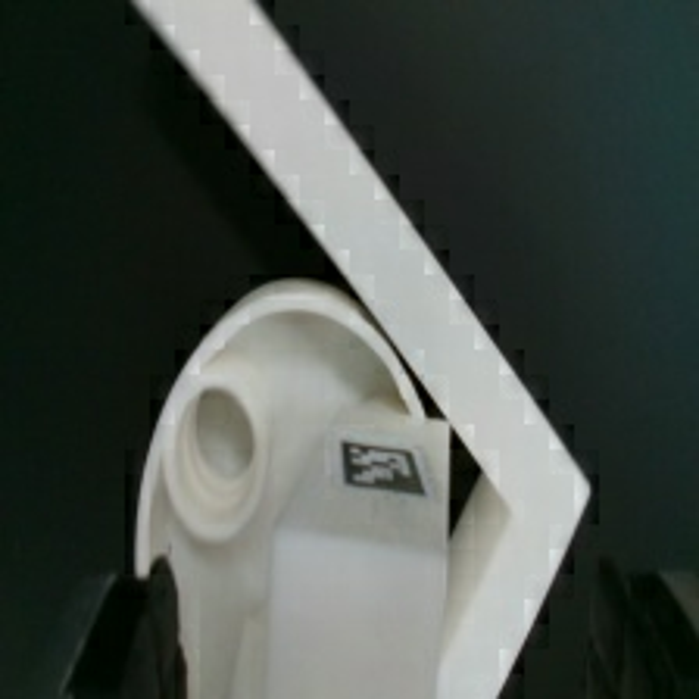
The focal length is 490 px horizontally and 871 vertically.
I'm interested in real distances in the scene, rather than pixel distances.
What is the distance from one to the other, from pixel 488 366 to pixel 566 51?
7.9 cm

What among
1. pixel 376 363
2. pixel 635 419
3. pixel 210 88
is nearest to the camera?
pixel 210 88

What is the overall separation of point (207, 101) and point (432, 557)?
0.421 ft

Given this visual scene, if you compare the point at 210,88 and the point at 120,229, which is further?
the point at 120,229

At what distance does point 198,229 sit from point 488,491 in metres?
0.12

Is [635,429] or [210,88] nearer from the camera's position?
[210,88]

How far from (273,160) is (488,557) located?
0.346ft

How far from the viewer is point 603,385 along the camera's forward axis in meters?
0.20

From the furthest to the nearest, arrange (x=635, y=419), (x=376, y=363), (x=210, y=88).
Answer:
(x=635, y=419), (x=376, y=363), (x=210, y=88)

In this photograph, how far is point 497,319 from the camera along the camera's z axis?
0.19 m

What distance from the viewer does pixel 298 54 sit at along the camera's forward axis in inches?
7.12

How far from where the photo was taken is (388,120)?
0.18 m

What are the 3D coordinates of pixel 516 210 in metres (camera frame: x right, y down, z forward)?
(0.063, -0.029, 0.191)

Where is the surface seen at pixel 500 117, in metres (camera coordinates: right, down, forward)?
(0.056, -0.049, 0.188)

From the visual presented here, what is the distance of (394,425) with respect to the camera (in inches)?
6.10

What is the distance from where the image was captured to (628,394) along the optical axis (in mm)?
200

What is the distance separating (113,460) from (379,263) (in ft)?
0.36

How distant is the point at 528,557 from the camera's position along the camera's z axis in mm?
172

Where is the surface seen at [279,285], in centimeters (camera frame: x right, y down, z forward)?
(-2.7, -1.2, 17.6)

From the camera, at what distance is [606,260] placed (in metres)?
0.20

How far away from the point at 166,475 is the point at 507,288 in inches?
5.11

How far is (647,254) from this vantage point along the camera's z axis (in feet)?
0.64
